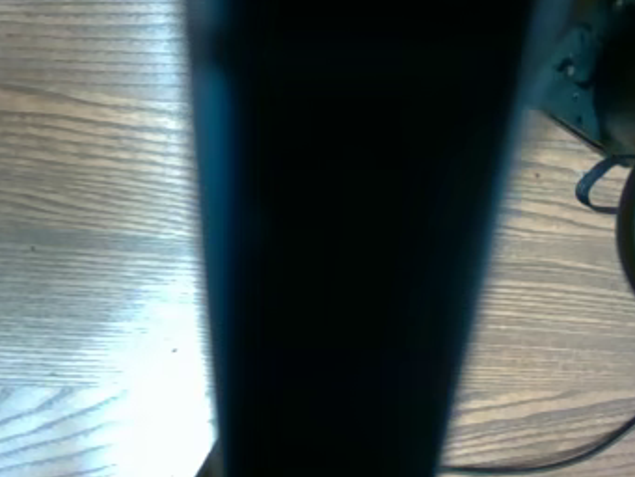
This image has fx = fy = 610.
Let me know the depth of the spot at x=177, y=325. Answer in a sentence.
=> The range from the camera to the spot at x=177, y=325 is 13.4 in.
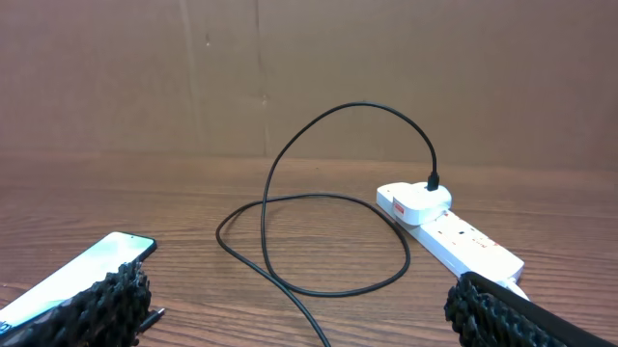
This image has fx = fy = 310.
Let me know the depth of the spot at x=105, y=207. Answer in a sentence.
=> The range from the camera to the spot at x=105, y=207 is 19.2 in.
